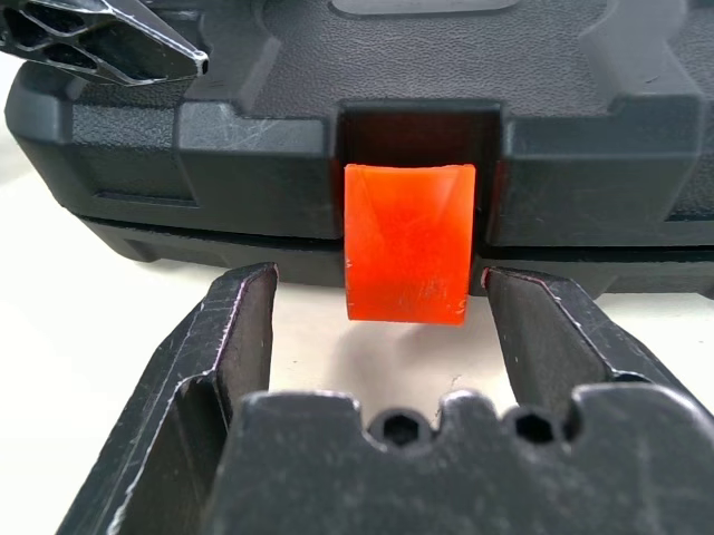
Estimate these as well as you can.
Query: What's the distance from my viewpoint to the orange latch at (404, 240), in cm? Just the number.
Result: 9.6
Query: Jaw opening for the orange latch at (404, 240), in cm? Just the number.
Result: 2.7
